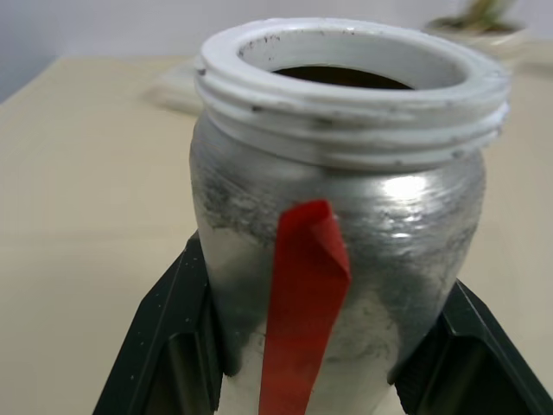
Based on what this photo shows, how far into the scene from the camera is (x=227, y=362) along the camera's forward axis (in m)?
0.07

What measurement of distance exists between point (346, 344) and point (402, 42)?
0.182 ft

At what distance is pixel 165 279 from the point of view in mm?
67

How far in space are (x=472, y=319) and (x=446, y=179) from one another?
2.8 centimetres

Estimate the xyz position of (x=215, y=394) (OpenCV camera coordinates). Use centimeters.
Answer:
(-1.3, 3.8, 6.9)

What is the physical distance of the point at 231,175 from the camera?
0.06 meters

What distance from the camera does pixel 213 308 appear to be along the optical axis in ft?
0.22

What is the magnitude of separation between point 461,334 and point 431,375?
1.1 centimetres

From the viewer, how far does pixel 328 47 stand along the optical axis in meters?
0.07

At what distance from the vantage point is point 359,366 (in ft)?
0.20

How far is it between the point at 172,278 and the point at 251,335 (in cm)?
1.9

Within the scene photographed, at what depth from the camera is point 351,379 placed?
6.2 cm

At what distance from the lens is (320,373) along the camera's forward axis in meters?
0.06

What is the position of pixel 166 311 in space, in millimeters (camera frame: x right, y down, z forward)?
(-20, 19, 61)

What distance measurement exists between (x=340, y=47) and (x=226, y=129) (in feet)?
0.10

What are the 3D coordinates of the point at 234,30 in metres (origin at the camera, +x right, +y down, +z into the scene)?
(-0.008, -0.033, 0.062)

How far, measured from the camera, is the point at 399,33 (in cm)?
6.3
